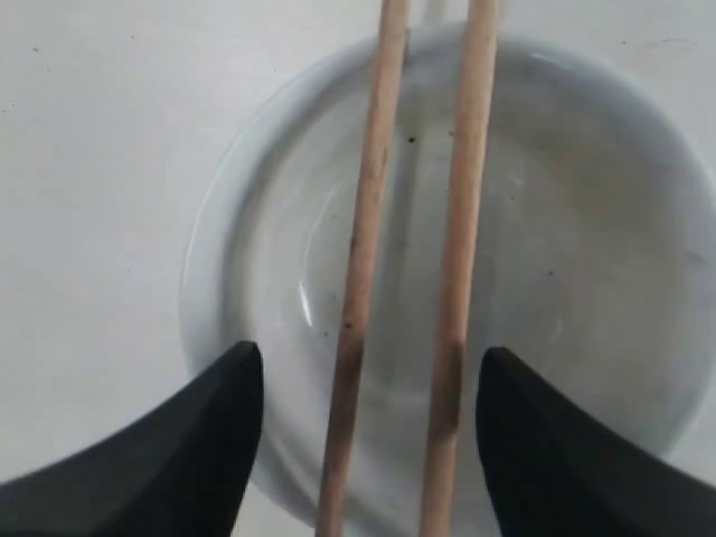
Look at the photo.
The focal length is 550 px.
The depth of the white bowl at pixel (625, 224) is 149 millimetres.
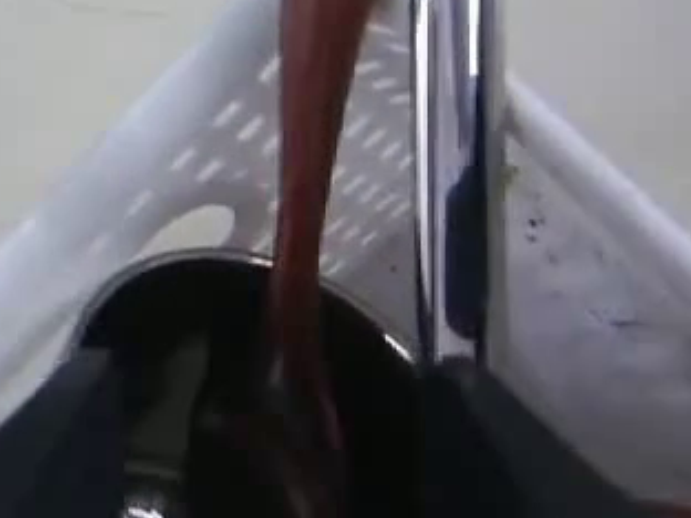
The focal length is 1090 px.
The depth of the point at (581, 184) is 127 millimetres.
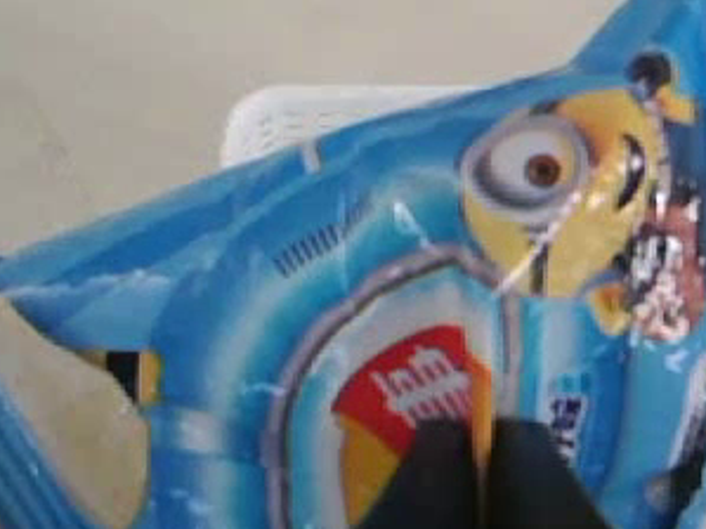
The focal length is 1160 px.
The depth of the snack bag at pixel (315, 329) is 140 millimetres.
